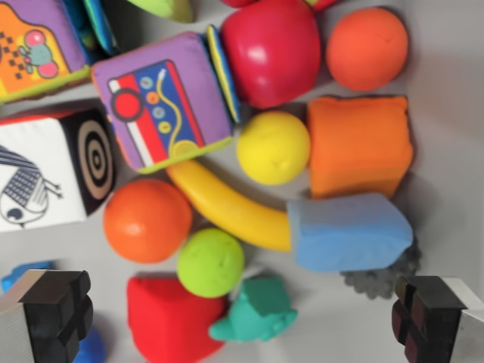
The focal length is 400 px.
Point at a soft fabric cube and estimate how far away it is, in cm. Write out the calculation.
Pixel: (56, 156)
Opposite edges: (51, 114), (58, 223)
Size in pixels = √((58 - 51)² + (223 - 114)²) = 109 px
True size ≈ 7.7 cm
Distance from the camera = focal length · true size / size in pixels = 400 · 7.7 / 109 = 28.3 cm
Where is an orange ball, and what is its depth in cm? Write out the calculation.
Pixel: (147, 215)
Opposite edges: (122, 256), (170, 185)
Size in pixels = √((170 - 122)² + (256 - 185)²) = 86 px
True size ≈ 6.6 cm
Distance from the camera = focal length · true size / size in pixels = 400 · 6.6 / 86 = 30.7 cm
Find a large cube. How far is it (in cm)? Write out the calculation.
Pixel: (162, 96)
Opposite edges: (144, 47), (183, 158)
Size in pixels = √((183 - 144)² + (158 - 47)²) = 118 px
True size ≈ 7.6 cm
Distance from the camera = focal length · true size / size in pixels = 400 · 7.6 / 118 = 25.8 cm
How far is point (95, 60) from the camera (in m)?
0.274
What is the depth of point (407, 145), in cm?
30.4
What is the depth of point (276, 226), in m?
0.340
